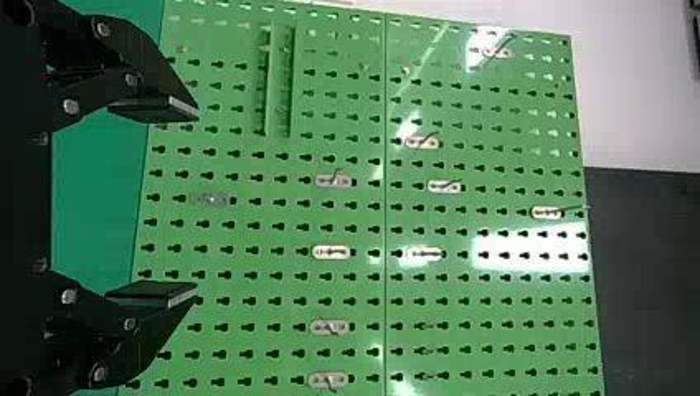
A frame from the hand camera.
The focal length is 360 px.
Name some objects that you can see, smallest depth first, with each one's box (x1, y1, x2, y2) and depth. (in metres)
- green pegboard: [130, 2, 385, 394]; 0.815 m
- green slotted rail: [122, 0, 603, 396]; 0.853 m
- green pegboard: [386, 15, 603, 396]; 0.853 m

